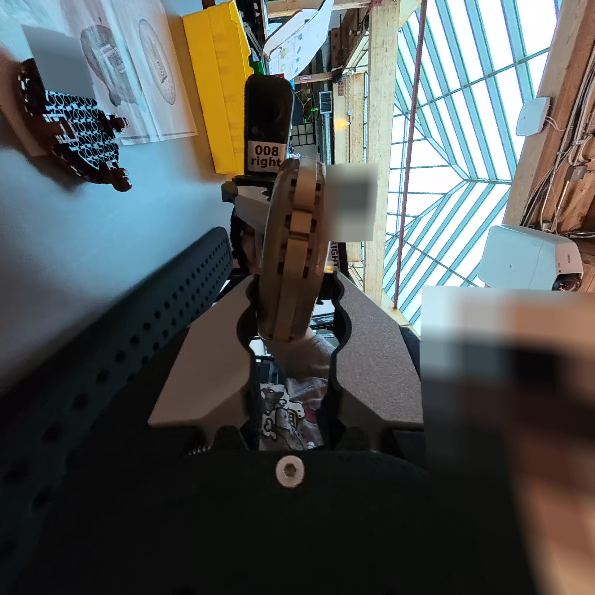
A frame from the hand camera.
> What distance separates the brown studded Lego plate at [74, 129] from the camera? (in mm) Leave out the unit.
171
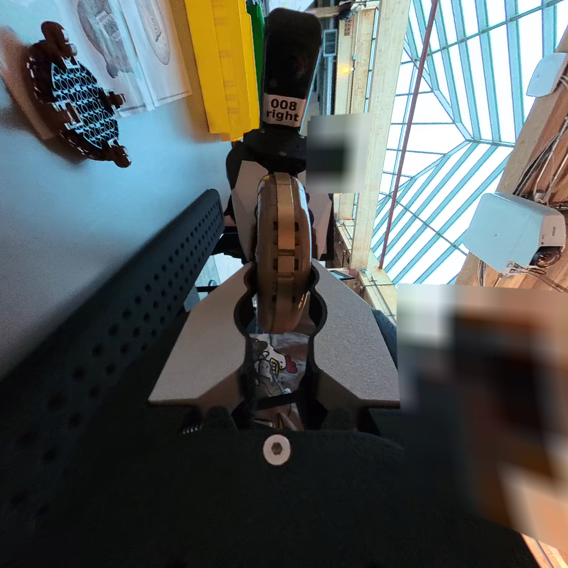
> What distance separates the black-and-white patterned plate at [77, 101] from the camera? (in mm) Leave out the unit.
191
